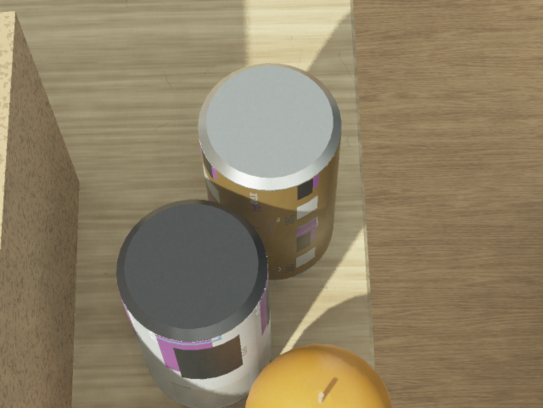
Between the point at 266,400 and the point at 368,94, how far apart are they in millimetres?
1016

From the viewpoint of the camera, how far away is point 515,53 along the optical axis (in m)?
1.551

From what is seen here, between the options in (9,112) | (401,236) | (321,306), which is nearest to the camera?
(9,112)

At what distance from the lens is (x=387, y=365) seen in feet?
4.522

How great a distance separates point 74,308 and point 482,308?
0.859 m

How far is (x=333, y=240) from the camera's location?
2.113 ft

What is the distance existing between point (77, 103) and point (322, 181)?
20.0cm

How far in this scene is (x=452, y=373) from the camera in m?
1.374

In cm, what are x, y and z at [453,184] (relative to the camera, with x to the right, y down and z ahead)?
(22.8, -2.5, 147.4)

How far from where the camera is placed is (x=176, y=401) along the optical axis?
1.979ft

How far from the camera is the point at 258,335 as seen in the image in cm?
54.1

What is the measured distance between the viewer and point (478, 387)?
136.6cm

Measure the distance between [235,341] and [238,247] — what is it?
4.2 centimetres

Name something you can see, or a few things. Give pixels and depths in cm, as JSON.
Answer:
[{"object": "can", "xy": [275, 159], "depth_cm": 52.9}]

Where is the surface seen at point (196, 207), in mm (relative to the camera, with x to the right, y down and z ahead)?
(-33, 2, 519)

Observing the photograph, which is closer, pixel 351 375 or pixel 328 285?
pixel 351 375

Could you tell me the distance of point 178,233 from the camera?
51.5 cm

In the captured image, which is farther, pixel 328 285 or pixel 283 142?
pixel 328 285
